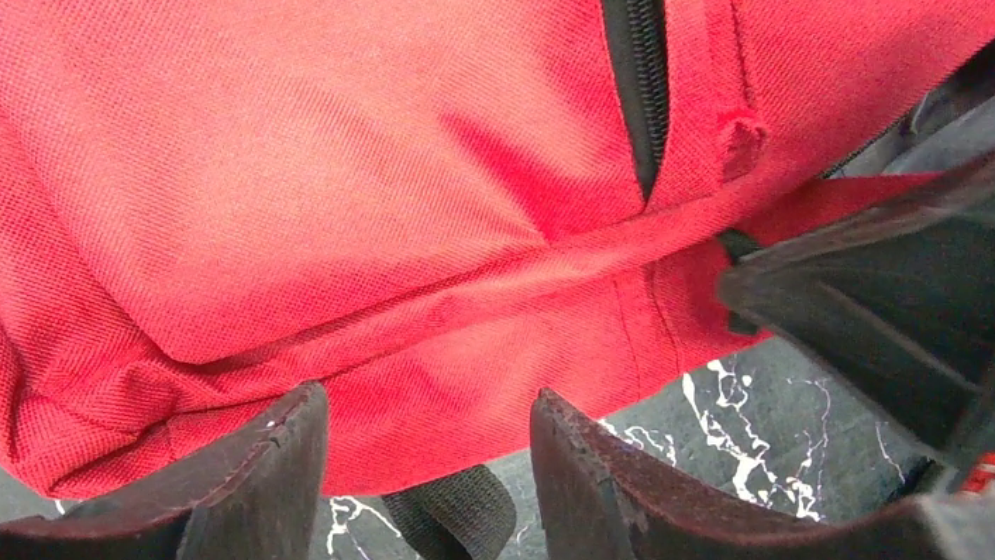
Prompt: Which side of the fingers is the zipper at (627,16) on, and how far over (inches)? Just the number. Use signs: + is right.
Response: 2.1

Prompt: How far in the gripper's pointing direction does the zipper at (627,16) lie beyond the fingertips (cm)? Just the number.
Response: 8.1

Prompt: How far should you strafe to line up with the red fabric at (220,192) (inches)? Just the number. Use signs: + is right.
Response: -2.0

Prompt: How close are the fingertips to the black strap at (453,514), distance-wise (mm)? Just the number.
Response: 78

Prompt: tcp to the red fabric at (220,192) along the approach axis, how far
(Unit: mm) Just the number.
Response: 42

